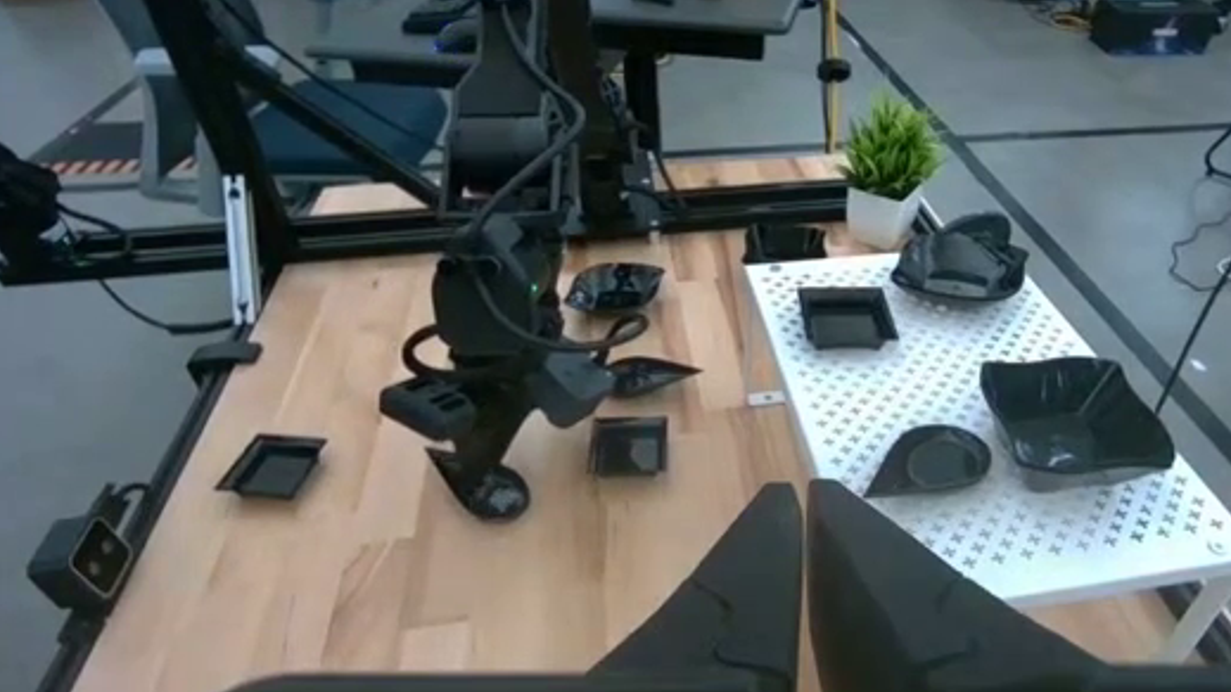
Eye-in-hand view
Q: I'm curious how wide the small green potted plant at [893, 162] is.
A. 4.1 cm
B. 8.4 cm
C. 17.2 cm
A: B.
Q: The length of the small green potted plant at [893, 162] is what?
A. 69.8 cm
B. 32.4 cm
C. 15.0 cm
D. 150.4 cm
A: C.
